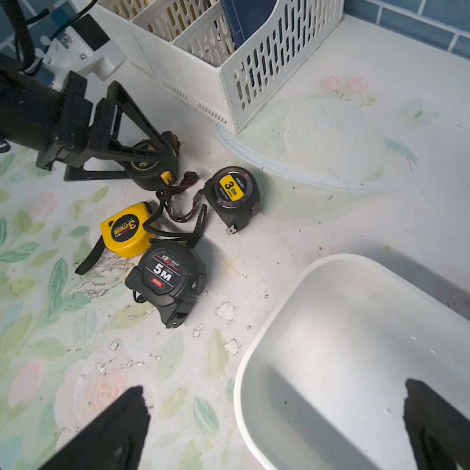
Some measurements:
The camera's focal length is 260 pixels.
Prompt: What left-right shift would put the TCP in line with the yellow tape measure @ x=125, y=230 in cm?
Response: left by 16.7

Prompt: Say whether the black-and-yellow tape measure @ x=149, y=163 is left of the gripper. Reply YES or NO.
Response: YES.

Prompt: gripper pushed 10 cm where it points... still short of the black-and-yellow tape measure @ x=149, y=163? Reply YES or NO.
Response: YES.

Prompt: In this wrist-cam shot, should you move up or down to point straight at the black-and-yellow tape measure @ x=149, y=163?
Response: up

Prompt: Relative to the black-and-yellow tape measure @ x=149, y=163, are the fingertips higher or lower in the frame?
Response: Lower.

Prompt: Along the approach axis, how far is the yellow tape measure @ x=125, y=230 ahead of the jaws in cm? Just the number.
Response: 21.7

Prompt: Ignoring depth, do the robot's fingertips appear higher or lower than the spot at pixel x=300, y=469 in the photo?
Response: Higher.

